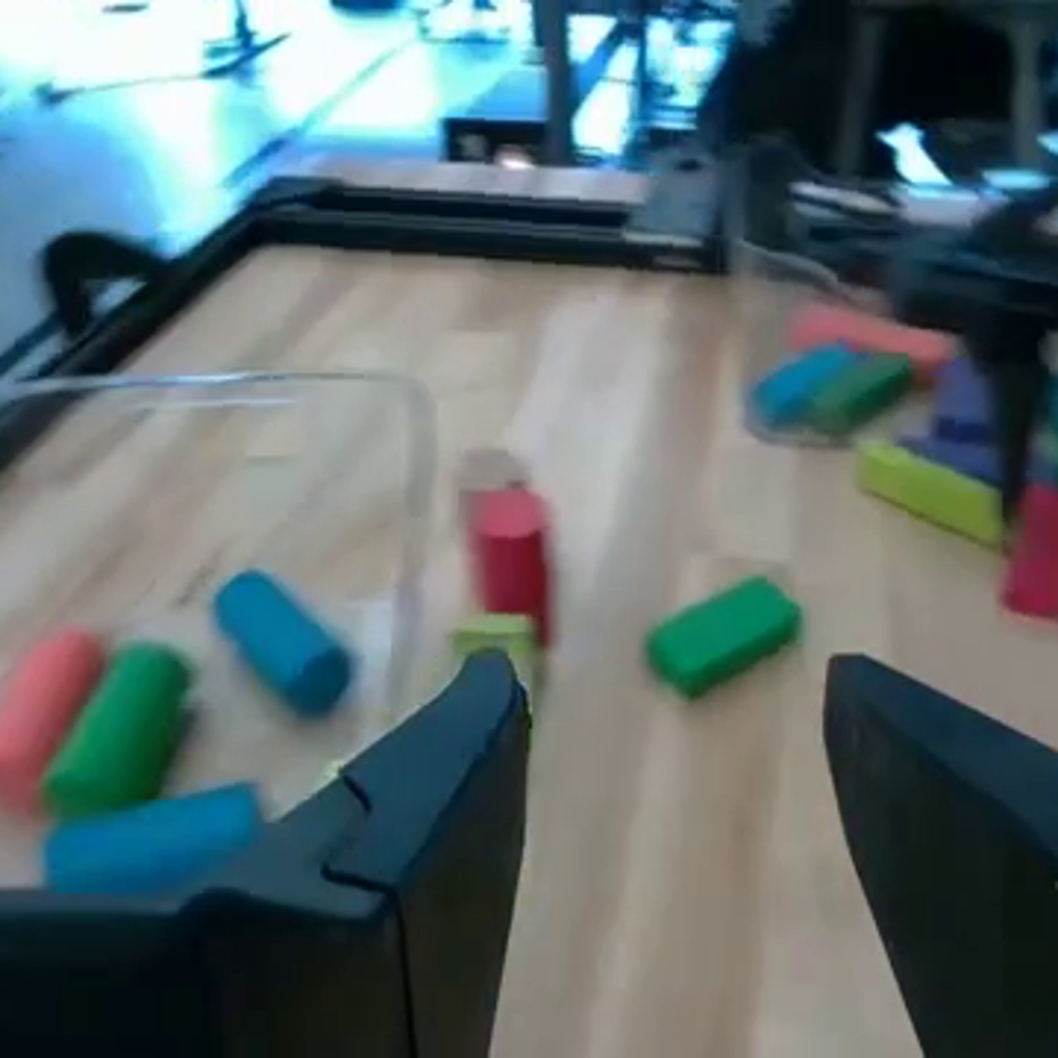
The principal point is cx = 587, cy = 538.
Identify the red cylinder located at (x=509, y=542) and give its position relative to the camera as x, y, z in centimeters, using the axes x right, y down, z forward.

(-2.9, 0.1, 35.6)

